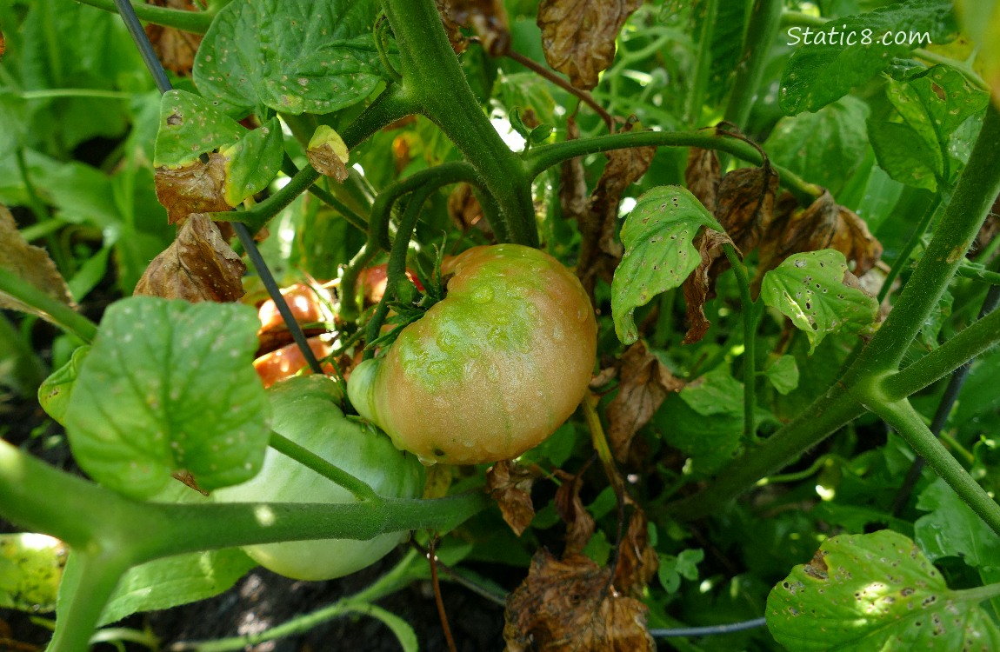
In this image, which is closer: the withered leaf at <607, 212> or the green tomato at <485, 360>? Answer: the green tomato
Jaw opening for the green tomato at <485, 360>? Answer: 0.076 meters
